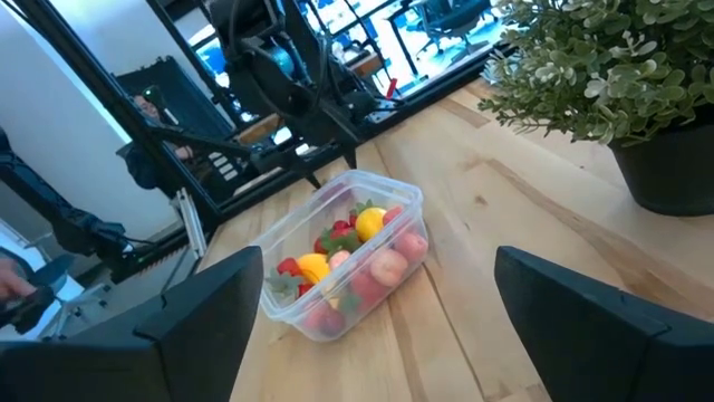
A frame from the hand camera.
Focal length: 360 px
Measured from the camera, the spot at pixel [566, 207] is 31 centimetres away.
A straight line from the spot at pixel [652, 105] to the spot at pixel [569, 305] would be 16 centimetres long.
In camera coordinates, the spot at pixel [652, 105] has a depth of 18 centimetres.
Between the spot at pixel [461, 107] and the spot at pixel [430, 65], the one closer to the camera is the spot at pixel [461, 107].
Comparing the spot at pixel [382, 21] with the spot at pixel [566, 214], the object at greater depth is the spot at pixel [382, 21].
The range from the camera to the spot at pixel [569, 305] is 8 centimetres.
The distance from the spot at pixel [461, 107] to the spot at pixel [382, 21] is 319 centimetres.
